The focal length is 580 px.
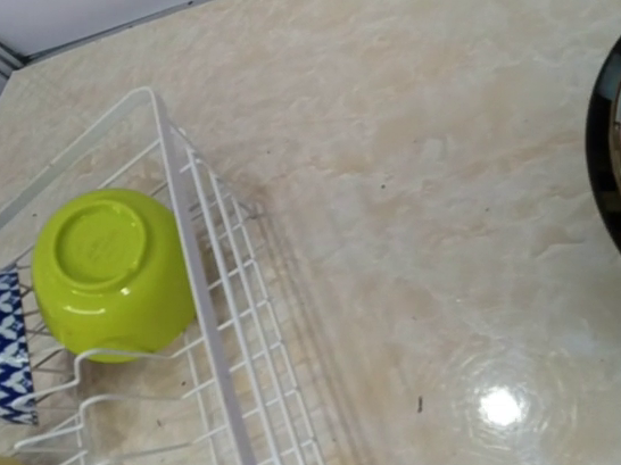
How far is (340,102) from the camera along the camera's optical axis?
1.345 ft

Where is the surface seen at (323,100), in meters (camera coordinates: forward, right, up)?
(0.419, 0.010, 0.097)

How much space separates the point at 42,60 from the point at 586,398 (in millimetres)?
790

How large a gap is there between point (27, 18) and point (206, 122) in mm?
452

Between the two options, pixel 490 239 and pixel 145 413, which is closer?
pixel 490 239

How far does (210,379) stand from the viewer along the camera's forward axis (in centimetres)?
36.6

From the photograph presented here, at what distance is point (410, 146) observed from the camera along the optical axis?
362 millimetres

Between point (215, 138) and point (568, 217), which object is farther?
point (215, 138)

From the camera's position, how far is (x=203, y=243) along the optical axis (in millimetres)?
422

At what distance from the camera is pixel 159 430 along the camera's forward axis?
37.0cm

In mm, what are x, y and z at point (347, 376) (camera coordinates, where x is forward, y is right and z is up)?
(317, 21, -80)

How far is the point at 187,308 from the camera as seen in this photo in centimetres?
34.4

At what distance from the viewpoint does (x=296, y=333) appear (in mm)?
347

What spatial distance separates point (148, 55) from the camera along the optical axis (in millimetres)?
592

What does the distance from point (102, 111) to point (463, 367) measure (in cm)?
47.1

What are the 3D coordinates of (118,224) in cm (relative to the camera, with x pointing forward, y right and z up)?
(33.0, -11.2, 0.5)

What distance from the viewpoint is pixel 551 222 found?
11.53 inches

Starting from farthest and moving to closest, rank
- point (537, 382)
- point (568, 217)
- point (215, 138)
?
point (215, 138), point (568, 217), point (537, 382)

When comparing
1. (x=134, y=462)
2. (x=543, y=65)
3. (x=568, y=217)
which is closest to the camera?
(x=568, y=217)

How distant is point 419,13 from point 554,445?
30.7 centimetres

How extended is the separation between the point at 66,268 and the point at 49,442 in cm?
19.3

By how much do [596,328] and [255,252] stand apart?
8.68 inches

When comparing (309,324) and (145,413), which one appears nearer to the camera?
(309,324)
